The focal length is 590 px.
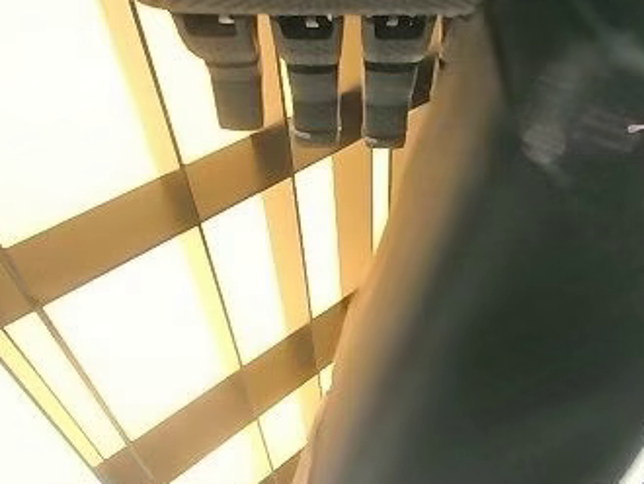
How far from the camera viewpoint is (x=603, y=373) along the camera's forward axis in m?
0.059

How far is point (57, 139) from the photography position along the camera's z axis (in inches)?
28.71

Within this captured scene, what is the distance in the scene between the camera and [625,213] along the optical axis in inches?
1.98

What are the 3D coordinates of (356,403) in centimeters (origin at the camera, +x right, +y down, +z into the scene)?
(0.4, 1.9, 7.2)

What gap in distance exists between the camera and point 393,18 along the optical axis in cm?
9.7

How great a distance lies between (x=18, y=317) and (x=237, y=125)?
0.807 meters

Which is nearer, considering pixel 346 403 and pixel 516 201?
pixel 516 201

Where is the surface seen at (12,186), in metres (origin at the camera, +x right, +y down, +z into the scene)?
(-0.350, -0.065, 0.733)

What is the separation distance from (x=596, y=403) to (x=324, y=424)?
0.034 meters

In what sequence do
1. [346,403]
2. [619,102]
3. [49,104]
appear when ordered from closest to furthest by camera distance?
[619,102]
[346,403]
[49,104]

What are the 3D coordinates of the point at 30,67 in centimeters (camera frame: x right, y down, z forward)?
(-30.0, -18.2, 65.3)

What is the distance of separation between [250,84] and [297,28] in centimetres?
2.0

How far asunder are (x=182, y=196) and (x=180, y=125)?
0.124 metres

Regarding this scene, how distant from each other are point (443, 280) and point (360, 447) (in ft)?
0.082

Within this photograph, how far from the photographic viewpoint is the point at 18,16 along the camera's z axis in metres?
0.613

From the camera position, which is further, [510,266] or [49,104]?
[49,104]

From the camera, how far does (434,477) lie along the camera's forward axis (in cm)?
6.9

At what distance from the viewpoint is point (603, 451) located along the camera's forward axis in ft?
0.211

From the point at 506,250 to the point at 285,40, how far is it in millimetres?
70

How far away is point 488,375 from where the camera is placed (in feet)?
0.202

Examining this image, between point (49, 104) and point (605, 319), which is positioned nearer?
point (605, 319)

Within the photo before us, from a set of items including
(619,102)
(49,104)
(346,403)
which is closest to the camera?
(619,102)

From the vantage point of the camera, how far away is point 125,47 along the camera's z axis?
70.1 cm
